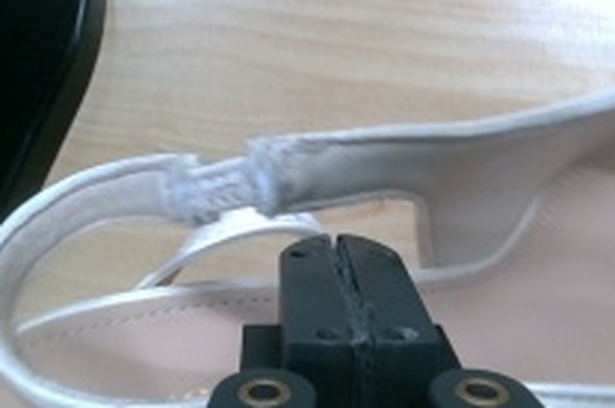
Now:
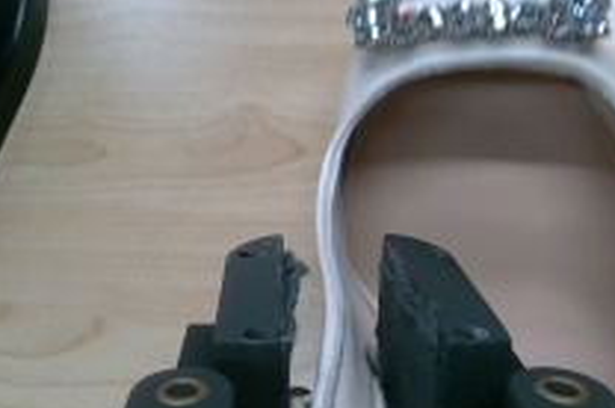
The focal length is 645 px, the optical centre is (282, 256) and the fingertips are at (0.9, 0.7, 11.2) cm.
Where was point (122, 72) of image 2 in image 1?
[186, 92]
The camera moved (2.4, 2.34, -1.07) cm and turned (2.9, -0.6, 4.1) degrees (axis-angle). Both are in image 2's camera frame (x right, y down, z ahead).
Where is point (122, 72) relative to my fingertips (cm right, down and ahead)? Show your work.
Same point in image 1: (186, 92)
Lens distortion: small
Without the rotation = (186, 92) rotated by (-2.9, 0.6, -4.1) degrees = (184, 133)
Shift in x = 184 − 122 = 62 px
Pixels from centre = 184 − 282 = -98 px
Depth = (focal length × move right − pixels from centre × move ahead) ÷ shift = (645 × 2.4 − (-98) × (-1.07)) ÷ 62 = (1548 − 104.86) ÷ 62 = 1443.14 ÷ 62 = 23.3 cm
Right of the camera = (x − centre x) × depth ÷ focal length = (122 − 282) × 23.3 ÷ 645 = -5.8 cm
Down from the camera = (y − centre y) × depth ÷ focal length = (72 − 256) × 23.3 ÷ 645 = -6.6 cm
Offset = (right, down, depth) − fingertips = (-5.8, -6.6, 23.3) − (0.9, 0.7, 11.2) = (-6.7, -7.3, 12.1) cm
Between the fingers? no
